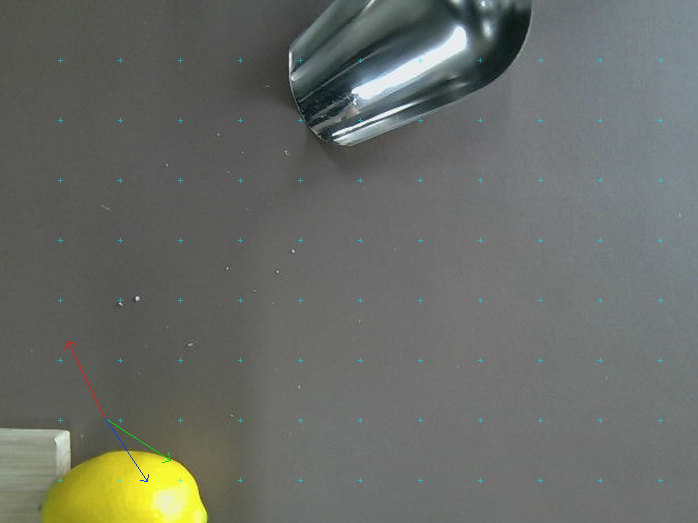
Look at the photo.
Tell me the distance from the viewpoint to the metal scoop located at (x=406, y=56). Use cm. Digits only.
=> 31.2
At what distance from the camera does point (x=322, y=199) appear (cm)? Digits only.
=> 34.1
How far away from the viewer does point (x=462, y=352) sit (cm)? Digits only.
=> 34.4
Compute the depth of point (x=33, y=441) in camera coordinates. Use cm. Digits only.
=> 32.9
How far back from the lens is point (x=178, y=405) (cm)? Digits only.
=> 34.2
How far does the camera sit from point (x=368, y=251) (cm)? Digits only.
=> 34.2
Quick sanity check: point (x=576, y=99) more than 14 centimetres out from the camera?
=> Yes
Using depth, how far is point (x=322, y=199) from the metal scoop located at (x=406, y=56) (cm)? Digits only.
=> 10.0
